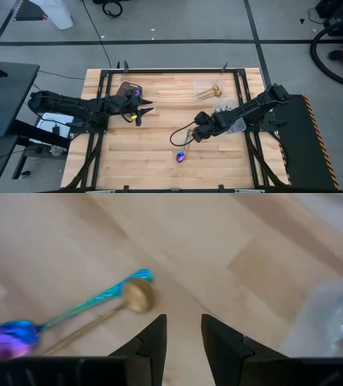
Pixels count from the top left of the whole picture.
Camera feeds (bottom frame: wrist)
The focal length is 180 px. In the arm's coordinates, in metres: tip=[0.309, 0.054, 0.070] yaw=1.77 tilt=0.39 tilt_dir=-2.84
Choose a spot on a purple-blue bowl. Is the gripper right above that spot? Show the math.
Purple-blue bowl: at (13, 335)
Spot straight below the gripper: (183, 309)
Offset right in the image ~ -0.176 m
Offset up in the image ~ -0.027 m
Image right, in the arm's axes = (cos(yaw), sin(yaw)) = (cos(1.77), sin(1.77)) = (-0.198, 0.980)
Image up, in the arm's axes = (-sin(yaw), cos(yaw)) = (-0.980, -0.198)
Move = offset right * image right + offset up * image up = -0.176 * (-0.198, 0.980) + (-0.027) * (-0.980, -0.198) = (0.061, -0.167) m
New position = tip + move = (0.309, 0.054) + (0.061, -0.167) = (0.370, -0.113) m
Distance to move = sqrt(0.061**2 + (-0.167)**2) = 0.178 m
Lined up (within 0.02 m)? 0.178 >= 0.02, so no
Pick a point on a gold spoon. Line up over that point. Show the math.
Gold spoon: at (138, 296)
Spot straight below the gripper: (183, 309)
Offset right in the image ~ -0.047 m
Offset up in the image ~ 0.014 m
Image right, in the arm's axes = (cos(yaw), sin(yaw)) = (cos(1.77), sin(1.77)) = (-0.198, 0.980)
Image up, in the arm's axes = (-sin(yaw), cos(yaw)) = (-0.980, -0.198)
Move = offset right * image right + offset up * image up = -0.047 * (-0.198, 0.980) + 0.014 * (-0.980, -0.198) = (-0.004, -0.049) m
New position = tip + move = (0.309, 0.054) + (-0.004, -0.049) = (0.305, 0.005) m
Distance to move = sqrt((-0.004)**2 + (-0.049)**2) = 0.049 m
Lined up before moving (within 0.02 m)? 0.049 >= 0.02, so no
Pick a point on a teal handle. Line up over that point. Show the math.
Teal handle: at (101, 297)
Spot straight below the gripper: (183, 309)
Offset right in the image ~ -0.089 m
Offset up in the image ~ 0.012 m
Image right, in the arm's axes = (cos(yaw), sin(yaw)) = (cos(1.77), sin(1.77)) = (-0.198, 0.980)
Image up, in the arm's axes = (-sin(yaw), cos(yaw)) = (-0.980, -0.198)
Move = offset right * image right + offset up * image up = -0.089 * (-0.198, 0.980) + 0.012 * (-0.980, -0.198) = (0.006, -0.090) m
New position = tip + move = (0.309, 0.054) + (0.006, -0.090) = (0.315, -0.036) m
Distance to move = sqrt(0.006**2 + (-0.090)**2) = 0.090 m
Lined up before moving (within 0.02 m)? 0.090 >= 0.02, so no
